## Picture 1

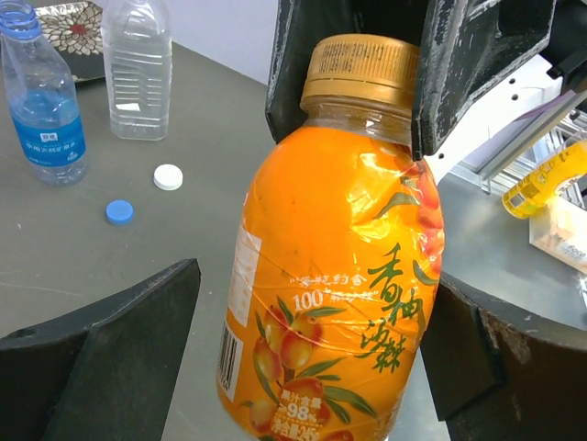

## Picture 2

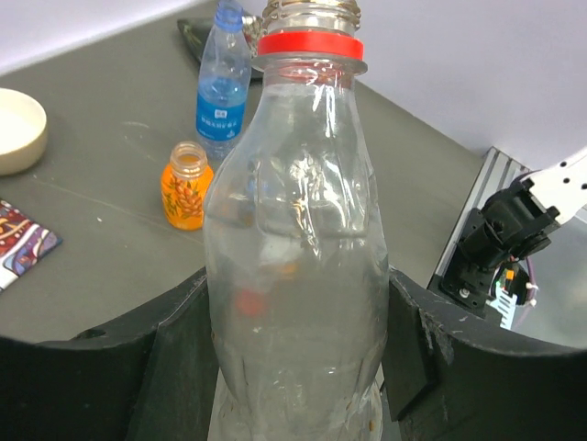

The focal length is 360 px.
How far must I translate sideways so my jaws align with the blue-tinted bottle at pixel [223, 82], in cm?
9.8cm left
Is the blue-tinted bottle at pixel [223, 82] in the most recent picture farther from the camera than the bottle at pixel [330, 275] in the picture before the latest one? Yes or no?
Yes
